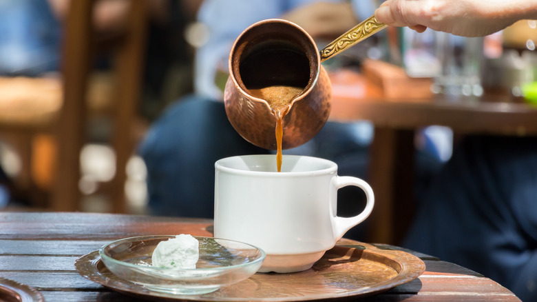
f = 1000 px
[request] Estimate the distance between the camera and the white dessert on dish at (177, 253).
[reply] Roughly 23.0 inches.
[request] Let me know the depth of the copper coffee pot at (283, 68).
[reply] Roughly 27.1 inches.
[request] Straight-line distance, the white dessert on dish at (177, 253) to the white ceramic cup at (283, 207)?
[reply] Roughly 2.8 inches.
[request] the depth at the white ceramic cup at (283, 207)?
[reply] Roughly 23.9 inches.
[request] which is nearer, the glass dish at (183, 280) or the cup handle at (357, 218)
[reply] The glass dish.
